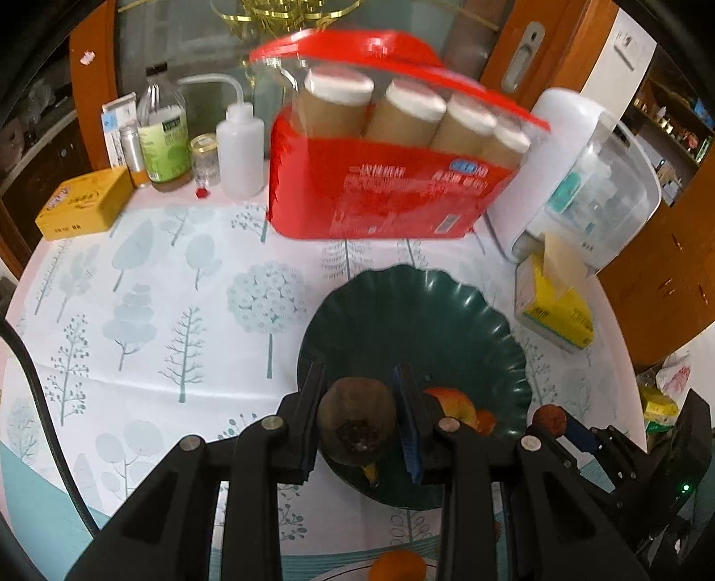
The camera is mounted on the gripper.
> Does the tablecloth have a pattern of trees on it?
Yes, it does.
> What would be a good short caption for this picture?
Robot gripper working above a dining table
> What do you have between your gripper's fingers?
A round, dark brownish-purple object
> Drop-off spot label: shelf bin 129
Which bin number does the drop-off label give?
The label gives bin number 129.
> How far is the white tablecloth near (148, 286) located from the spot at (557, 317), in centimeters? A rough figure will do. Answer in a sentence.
The real-world distance between the white tablecloth near (148, 286) and the spot at (557, 317) is approximately 50cm.
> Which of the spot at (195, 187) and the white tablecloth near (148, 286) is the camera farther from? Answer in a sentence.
Of the spot at (195, 187) and the white tablecloth near (148, 286), the one farther from the camera is the spot at (195, 187).
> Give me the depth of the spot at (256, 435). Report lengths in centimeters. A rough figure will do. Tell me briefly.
The camera is separated from the spot at (256, 435) by 7cm.
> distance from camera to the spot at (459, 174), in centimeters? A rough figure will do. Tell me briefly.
The spot at (459, 174) sits 25cm from the camera.
